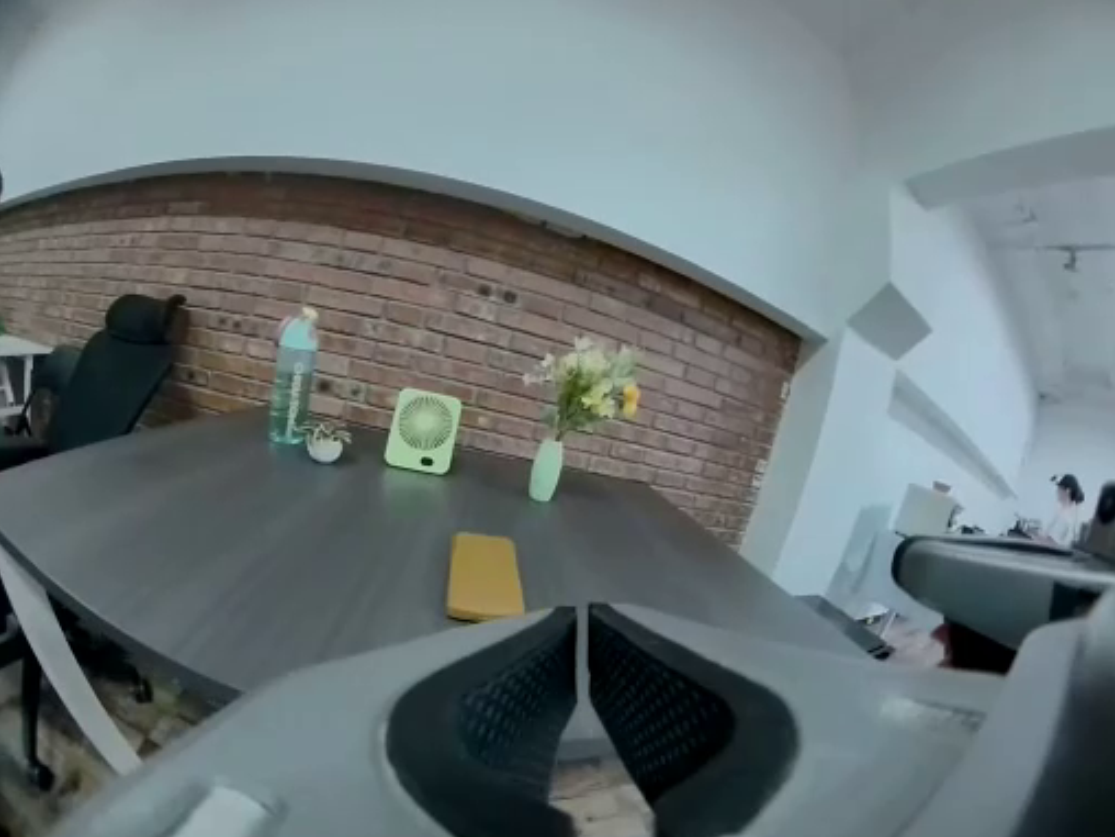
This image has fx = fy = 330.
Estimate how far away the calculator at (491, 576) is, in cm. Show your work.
True size ≈ 7.7 cm
Opposite edges: (448, 576), (519, 576)
Size in the image = 519 - 448 = 71 px
Distance = focal length * true size / size in the image = 330 * 7.7 / 71 = 35.8 cm
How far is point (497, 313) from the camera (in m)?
0.872
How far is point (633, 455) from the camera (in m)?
1.063
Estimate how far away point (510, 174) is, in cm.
68.1
